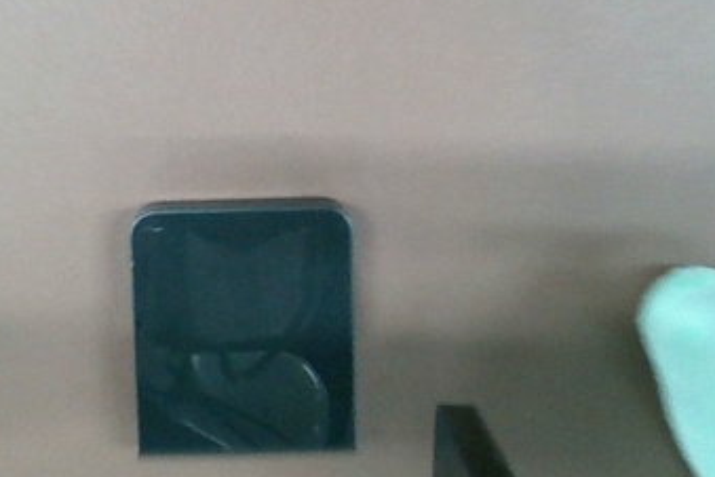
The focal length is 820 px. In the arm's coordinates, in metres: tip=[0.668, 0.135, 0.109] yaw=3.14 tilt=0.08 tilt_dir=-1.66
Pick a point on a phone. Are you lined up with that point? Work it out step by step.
Phone: at (245, 326)
Where the gripper would land: (219, 289)
Error right in the picture ≈ 0.008 m
Error up in the picture ≈ -0.013 m
Picture right, in the arm's axes = (cos(yaw), sin(yaw)) = (cos(3.14), sin(3.14)) = (-1.000, 0.002)
Picture up, in the arm's axes = (-sin(yaw), cos(yaw)) = (-0.002, -1.000)
Move = error right × picture right + error up × picture up = 0.008 × (-1.000, 0.002) + (-0.013) × (-0.002, -1.000) = (-0.008, 0.013) m
Goal = tip + move = (0.668, 0.135) + (-0.008, 0.013) = (0.660, 0.148) m
Length of the move = √((-0.008)² + 0.013²) = 0.015 m
Lined up (within 0.02 m)? 0.015 < 0.02, so yes
